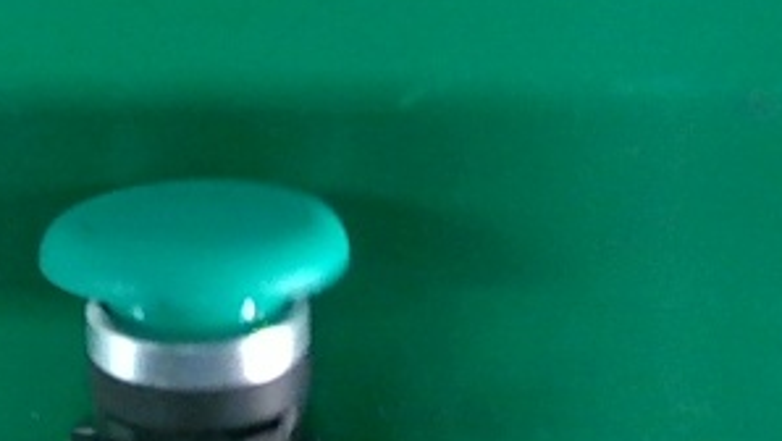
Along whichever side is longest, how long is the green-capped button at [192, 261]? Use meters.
Around 0.039 m.
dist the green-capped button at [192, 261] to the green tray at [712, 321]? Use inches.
Around 2.9 in.
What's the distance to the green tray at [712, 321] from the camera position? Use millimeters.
Around 141 mm.
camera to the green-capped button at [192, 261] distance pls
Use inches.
Around 4.9 in.
